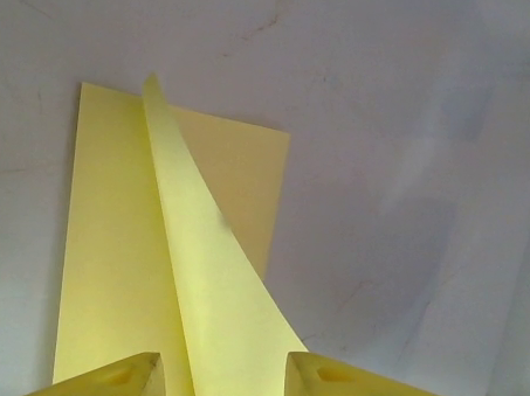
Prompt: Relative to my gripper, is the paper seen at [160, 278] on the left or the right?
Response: Left

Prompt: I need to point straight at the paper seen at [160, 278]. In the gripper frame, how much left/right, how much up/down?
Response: 2.2cm to the left / 2.2cm down

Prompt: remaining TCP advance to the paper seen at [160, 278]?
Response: 6.7cm

